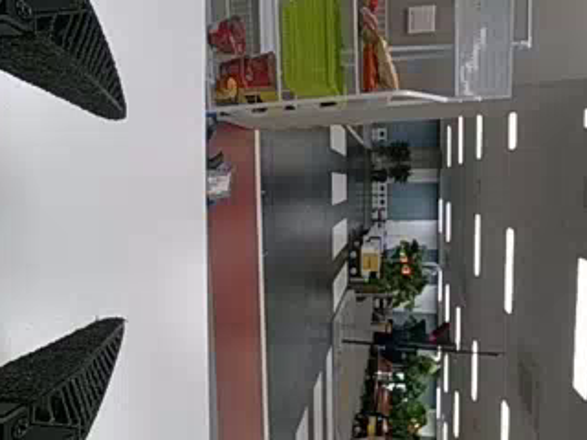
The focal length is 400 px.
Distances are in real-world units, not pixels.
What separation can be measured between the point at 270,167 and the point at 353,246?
6.038 metres

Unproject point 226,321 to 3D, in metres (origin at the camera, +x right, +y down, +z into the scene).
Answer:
(-0.456, 0.689, 2.677)

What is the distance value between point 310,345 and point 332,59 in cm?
427.1

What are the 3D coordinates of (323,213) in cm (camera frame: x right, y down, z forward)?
(44.6, -9.7, 599.5)

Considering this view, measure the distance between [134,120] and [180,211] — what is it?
125mm

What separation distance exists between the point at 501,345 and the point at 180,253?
719.2 centimetres

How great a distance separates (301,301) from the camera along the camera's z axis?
15.148ft

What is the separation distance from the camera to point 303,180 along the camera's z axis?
4753mm

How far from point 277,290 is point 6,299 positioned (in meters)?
3.550

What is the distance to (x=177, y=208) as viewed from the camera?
0.463 metres

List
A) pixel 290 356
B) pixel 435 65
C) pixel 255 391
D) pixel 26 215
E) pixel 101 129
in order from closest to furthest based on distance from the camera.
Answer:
pixel 26 215, pixel 101 129, pixel 435 65, pixel 255 391, pixel 290 356

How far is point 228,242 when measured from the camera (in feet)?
8.908

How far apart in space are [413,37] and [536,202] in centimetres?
387.2

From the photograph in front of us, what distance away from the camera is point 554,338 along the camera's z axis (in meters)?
4.338

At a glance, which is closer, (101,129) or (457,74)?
(101,129)

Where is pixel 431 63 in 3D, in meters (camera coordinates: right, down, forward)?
(0.659, -0.749, 1.902)

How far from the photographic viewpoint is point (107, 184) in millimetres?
351

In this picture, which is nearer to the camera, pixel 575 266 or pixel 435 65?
pixel 435 65

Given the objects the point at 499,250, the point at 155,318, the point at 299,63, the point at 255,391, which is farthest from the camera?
the point at 499,250

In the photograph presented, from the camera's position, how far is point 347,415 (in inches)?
303.14

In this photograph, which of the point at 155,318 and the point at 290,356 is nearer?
the point at 155,318

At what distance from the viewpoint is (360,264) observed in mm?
8779

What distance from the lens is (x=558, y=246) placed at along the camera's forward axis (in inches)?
167.01
